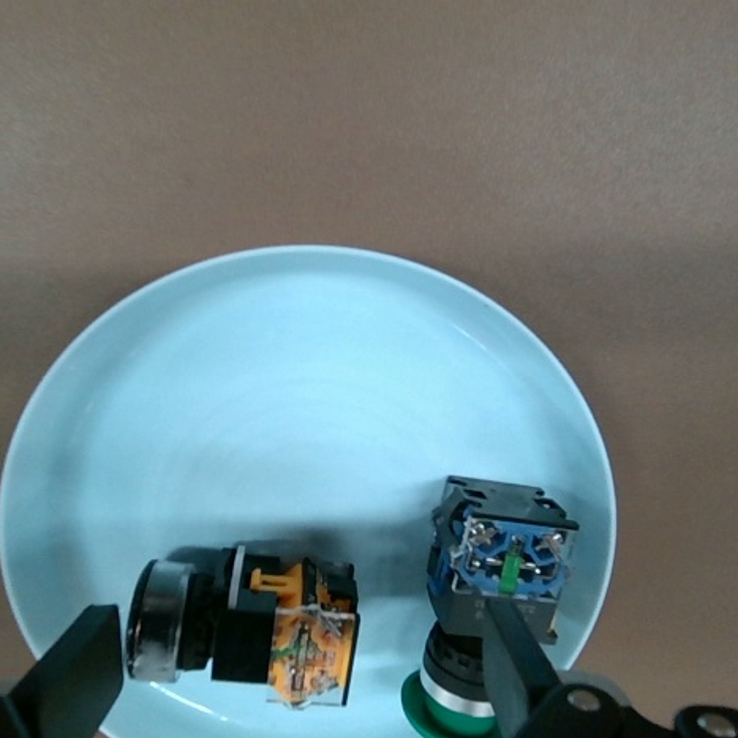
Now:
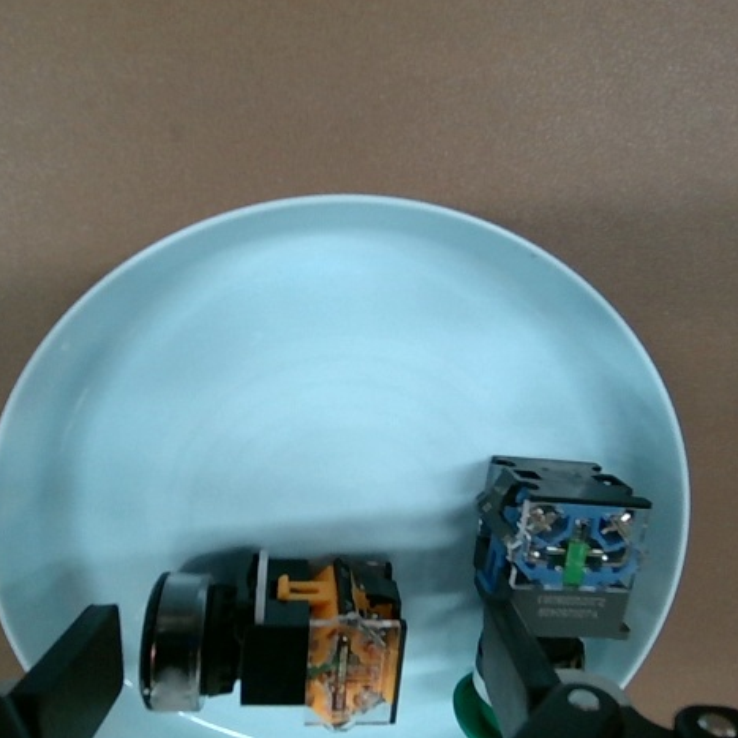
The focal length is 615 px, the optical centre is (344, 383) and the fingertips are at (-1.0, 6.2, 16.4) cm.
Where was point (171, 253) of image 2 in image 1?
[178, 285]
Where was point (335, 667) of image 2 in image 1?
[296, 652]
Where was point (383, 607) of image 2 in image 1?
[342, 602]
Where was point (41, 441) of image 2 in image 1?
[54, 439]
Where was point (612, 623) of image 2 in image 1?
[541, 629]
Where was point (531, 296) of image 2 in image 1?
[487, 339]
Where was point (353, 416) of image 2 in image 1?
[327, 432]
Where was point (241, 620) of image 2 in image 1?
[216, 604]
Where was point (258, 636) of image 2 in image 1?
[229, 619]
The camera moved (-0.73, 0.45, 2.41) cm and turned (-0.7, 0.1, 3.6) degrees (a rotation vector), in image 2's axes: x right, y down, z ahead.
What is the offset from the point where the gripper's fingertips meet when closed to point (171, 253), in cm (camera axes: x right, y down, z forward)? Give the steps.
In image 1: (178, 285)
Lens distortion: small
Corrected for the turn = (178, 285) rotated by (0.7, -0.1, -3.6) degrees = (170, 288)
Disparity in y = 288 - 253 = 35 px
Pixels from centre = 288 - 383 = -95 px
Depth = (focal length * move down - pixels from centre * move ahead) / disparity = (615 * 0.45 - (-95) * 2.41) / 35 = (276.75 - (-228.95)) / 35 = 505.7 / 35 = 14.4 cm
Right of the camera = (x - centre x) * depth / focal length = (171 - 344) * 14.4 / 615 = -4.1 cm
Down from the camera = (y - centre y) * depth / focal length = (253 - 383) * 14.4 / 615 = -3.0 cm
Offset = (right, down, depth) - fingertips = (-4.1, -3.0, 14.4) - (-1.0, 6.2, 16.4) = (-3.1, -9.2, -2.0) cm
Between the fingers? no
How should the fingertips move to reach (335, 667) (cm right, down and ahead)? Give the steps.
In image 1: (296, 652)
Lens distortion: small
Corrected for the turn = (296, 652) rotated by (0.7, -0.1, -3.6) degrees = (312, 646)
Disparity in x = 312 - 335 = -23 px
Pixels from centre = 312 - 344 = -32 px
Depth = (focal length * move right - pixels from centre * move ahead) / disparity = (615 * (-0.73) - (-32) * 2.41) / (-23) = (-448.95 - (-77.12)) / (-23) = -371.83 / (-23) = 16.2 cm
Right of the camera = (x - centre x) * depth / focal length = (335 - 344) * 16.2 / 615 = -0.2 cm
Down from the camera = (y - centre y) * depth / focal length = (667 - 383) * 16.2 / 615 = 7.5 cm
Offset = (right, down, depth) - fingertips = (-0.2, 7.5, 16.2) - (-1.0, 6.2, 16.4) = (0.8, 1.3, -0.2) cm
Between the fingers? maybe
